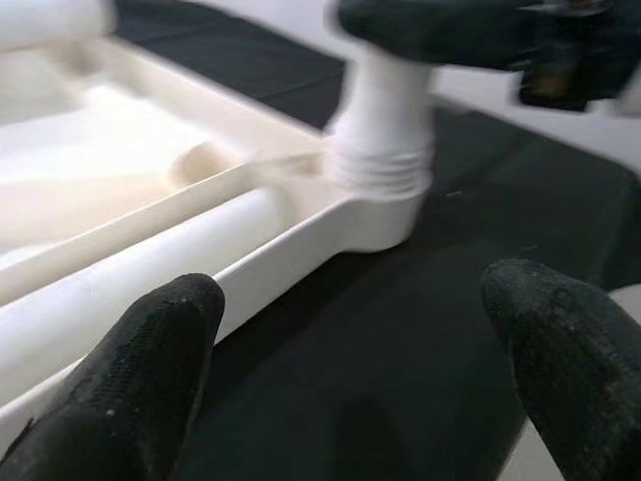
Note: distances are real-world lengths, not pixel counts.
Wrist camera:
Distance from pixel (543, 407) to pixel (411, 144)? Best guess: 16.4 cm.
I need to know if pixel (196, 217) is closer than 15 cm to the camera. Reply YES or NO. NO
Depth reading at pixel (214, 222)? It's roughly 19.9 cm from the lens.
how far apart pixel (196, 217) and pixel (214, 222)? Roughly 1.0 cm.
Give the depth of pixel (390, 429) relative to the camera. 16.6 cm from the camera.
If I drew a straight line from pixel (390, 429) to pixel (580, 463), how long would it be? They're about 11.0 cm apart.
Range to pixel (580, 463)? About 6.5 cm from the camera.
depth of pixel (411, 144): Depth: 21.8 cm.
